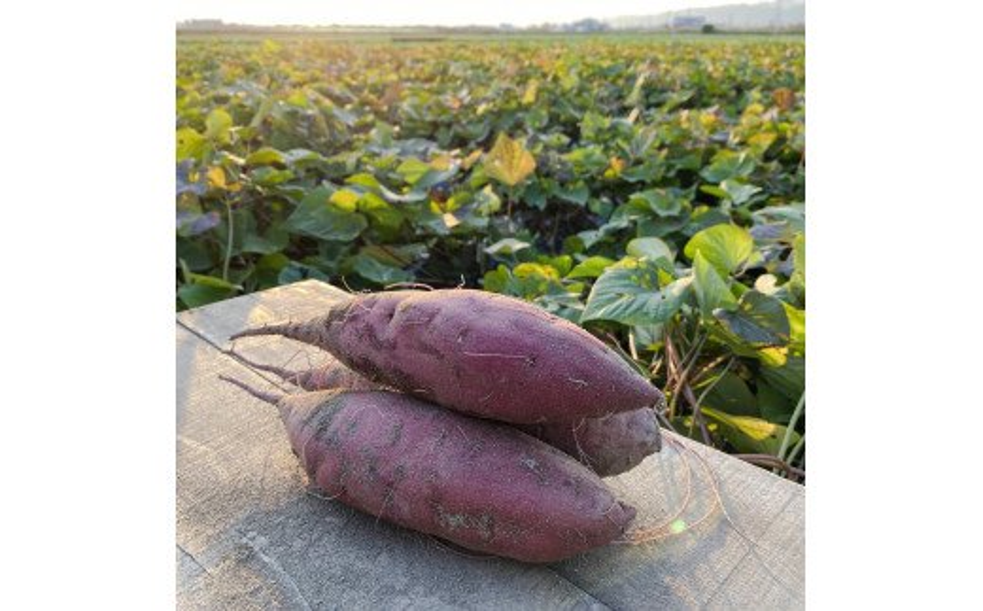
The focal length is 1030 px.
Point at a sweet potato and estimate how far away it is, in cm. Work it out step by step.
Position in the image: (475, 354)
Endpoints: (233, 335), (660, 396)
Size in the image = √((660 - 233)² + (396 - 335)²) = 431 px
Real size ≈ 22.7 cm
Distance = focal length · real size / size in the image = 1030 · 22.7 / 431 = 54.2 cm
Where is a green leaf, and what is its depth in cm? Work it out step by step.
Position in the image: (634, 296)
Endpoints: (588, 297), (689, 292)
Size in the image = √((689 - 588)² + (297 - 292)²) = 101 px
Real size ≈ 7.7 cm
Distance = focal length · real size / size in the image = 1030 · 7.7 / 101 = 78.5 cm
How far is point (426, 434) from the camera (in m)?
0.560
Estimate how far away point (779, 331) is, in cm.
77.1
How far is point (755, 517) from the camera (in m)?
0.607
